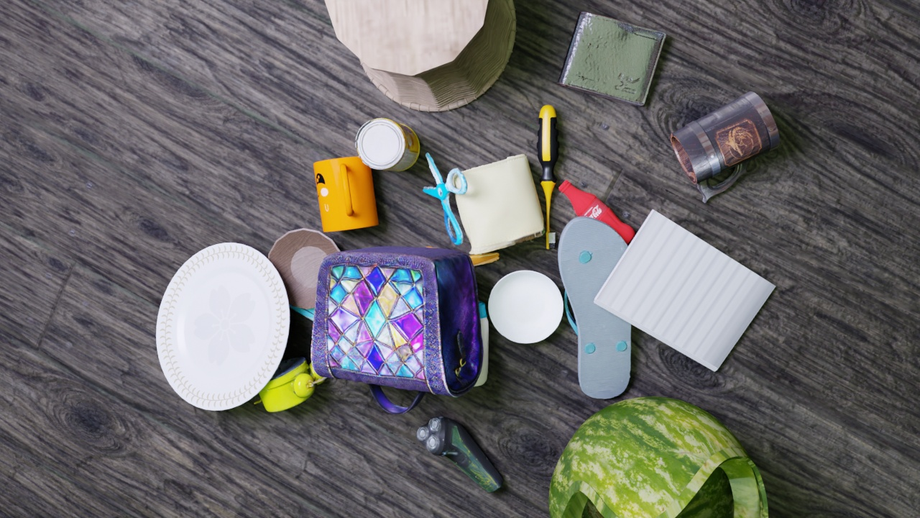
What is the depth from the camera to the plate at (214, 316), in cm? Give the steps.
Edges: (222, 243), (222, 410)
Physical size across the line of sight ≈ 24.5 cm
Apparent size = 410 − 243 = 167 px
Focal length ≈ 660 px
Distance = focal length × physical size ÷ apparent size = 660 × 24.5 ÷ 167 = 96.8 cm
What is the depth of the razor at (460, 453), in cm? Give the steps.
Edges: (418, 427), (502, 485)
Physical size across the line of sight ≈ 14.7 cm
Apparent size = √((502 − 418)² + (485 − 427)²) = 102 px
Distance = focal length × physical size ÷ apparent size = 660 × 14.7 ÷ 102 = 95.1 cm
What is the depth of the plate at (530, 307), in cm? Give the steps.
Edges: (487, 306), (563, 306)
Physical size across the line of sight ≈ 10.8 cm
Apparent size = 563 − 487 = 76 px
Distance = focal length × physical size ÷ apparent size = 660 × 10.8 ÷ 76 = 93.8 cm
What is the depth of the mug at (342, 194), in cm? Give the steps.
Edges: (340, 157), (350, 230)
Physical size across the line of sight ≈ 10.0 cm
Apparent size = √((350 − 340)² + (230 − 157)²) = 74 px
Distance = focal length × physical size ÷ apparent size = 660 × 10.0 ÷ 74 = 89.2 cm
